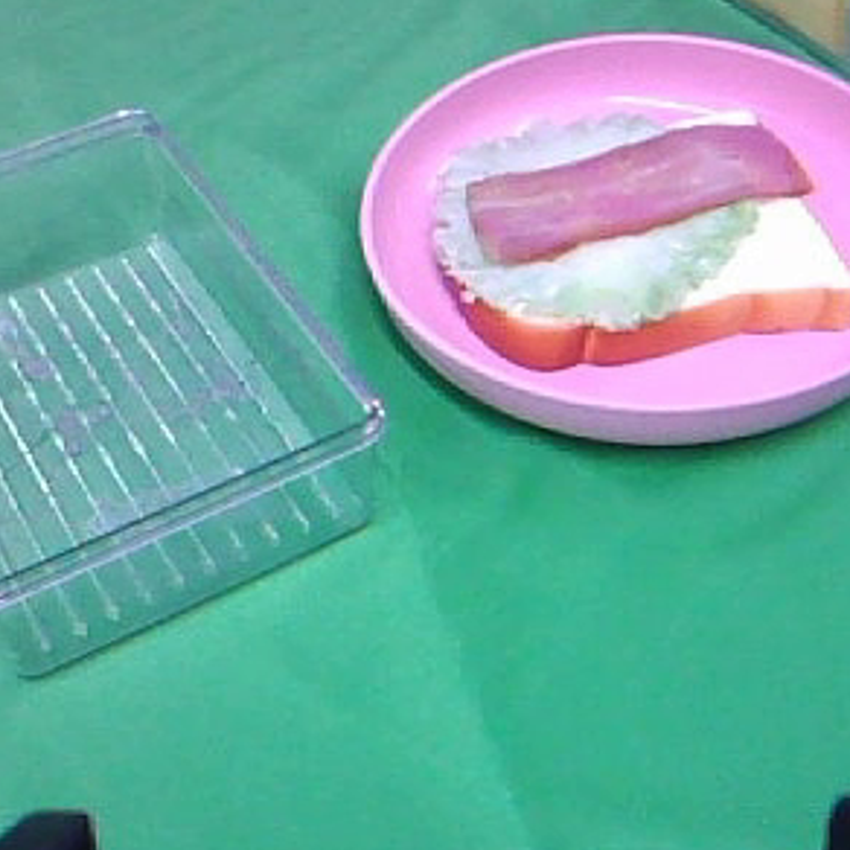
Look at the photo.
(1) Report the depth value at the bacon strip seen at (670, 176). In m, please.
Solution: 0.523m
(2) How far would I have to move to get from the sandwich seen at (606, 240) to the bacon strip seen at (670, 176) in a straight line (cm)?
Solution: 4.0cm
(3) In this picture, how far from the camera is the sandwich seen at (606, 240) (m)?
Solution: 0.507m
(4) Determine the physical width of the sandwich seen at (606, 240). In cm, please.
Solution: 13.7cm
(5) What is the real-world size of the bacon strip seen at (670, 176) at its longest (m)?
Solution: 0.124m
